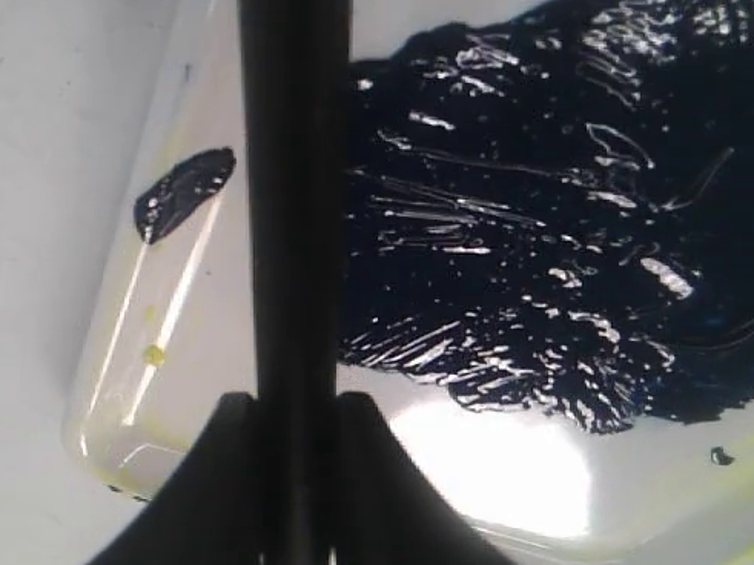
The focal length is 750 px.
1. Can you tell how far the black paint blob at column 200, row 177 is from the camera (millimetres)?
roughly 147 millimetres
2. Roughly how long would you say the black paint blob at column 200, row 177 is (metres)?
roughly 0.025 metres
